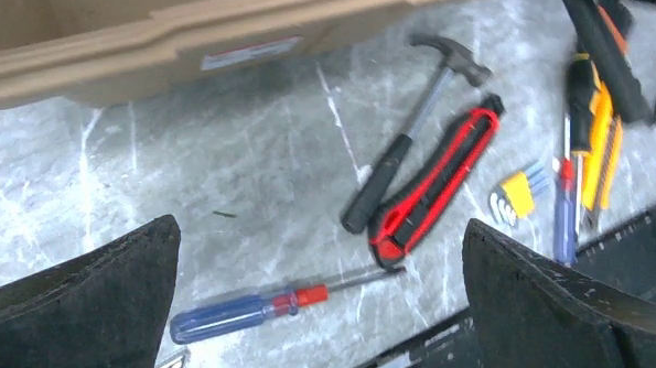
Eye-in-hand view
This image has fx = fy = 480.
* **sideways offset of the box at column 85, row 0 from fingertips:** 15.6cm to the left
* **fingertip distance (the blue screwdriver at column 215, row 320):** 19.1cm
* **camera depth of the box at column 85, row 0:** 29.8cm
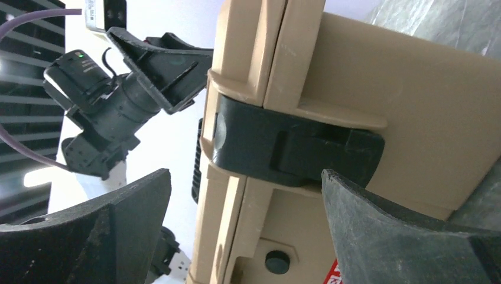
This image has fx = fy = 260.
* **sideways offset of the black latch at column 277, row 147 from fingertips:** 2.0cm to the right
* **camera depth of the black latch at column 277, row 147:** 16.4cm
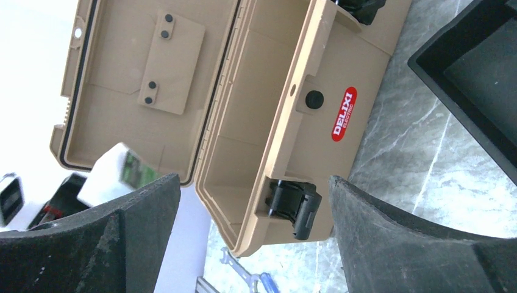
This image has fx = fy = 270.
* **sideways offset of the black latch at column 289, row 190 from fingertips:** 3.7cm to the right
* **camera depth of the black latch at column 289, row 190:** 31.9cm
